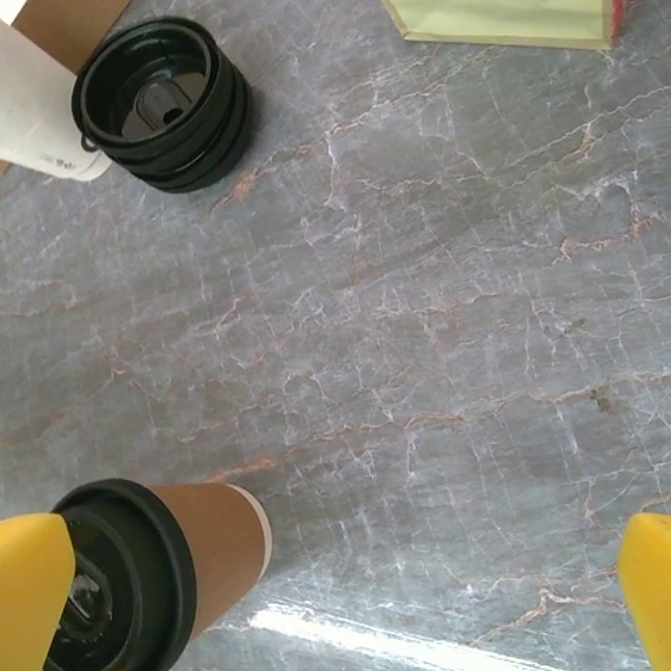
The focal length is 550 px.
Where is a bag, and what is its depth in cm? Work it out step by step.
Pixel: (581, 24)
Endpoints: (396, 24), (619, 24)
Apparent span = 619 − 396 = 223 px
True span ≈ 11.0 cm
Depth = focal length × true span ÷ apparent span = 550 × 11.0 ÷ 223 = 27.1 cm
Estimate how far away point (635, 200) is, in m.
0.25
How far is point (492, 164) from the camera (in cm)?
27.9
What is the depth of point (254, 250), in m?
0.33
